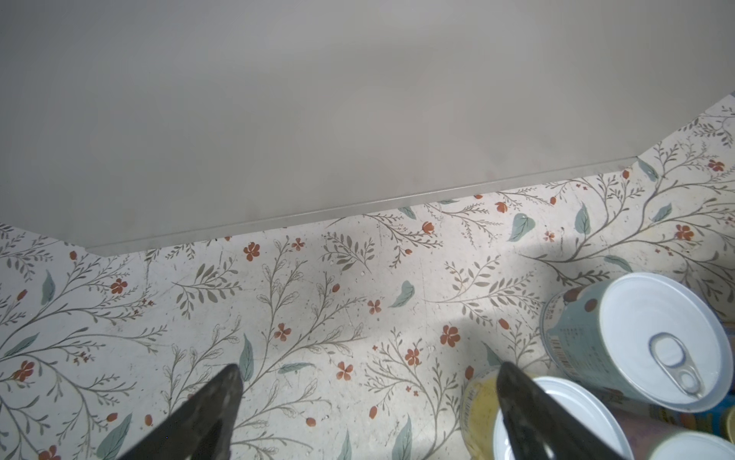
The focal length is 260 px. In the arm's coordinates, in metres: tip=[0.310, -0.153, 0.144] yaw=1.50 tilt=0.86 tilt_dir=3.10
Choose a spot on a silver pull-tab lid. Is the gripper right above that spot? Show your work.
Silver pull-tab lid: pixel (667, 349)
Where the gripper would land: (371, 360)
Error right in the picture ≈ 0.184 m
Error up in the picture ≈ 0.006 m
Picture right, in the arm's axes = (cos(yaw), sin(yaw)) = (cos(1.50), sin(1.50)) = (0.071, 0.997)
Picture up, in the arm's axes = (-sin(yaw), cos(yaw)) = (-0.997, 0.071)
Move = error right · picture right + error up · picture up = 0.184 · (0.071, 0.997) + 0.006 · (-0.997, 0.071) = (0.007, 0.184) m
Target = tip + move = (0.310, -0.153) + (0.007, 0.184) = (0.317, 0.031) m
Distance to move = √(0.007² + 0.184²) = 0.184 m
Lined up (within 0.02 m)? 0.184 ≥ 0.02, so no
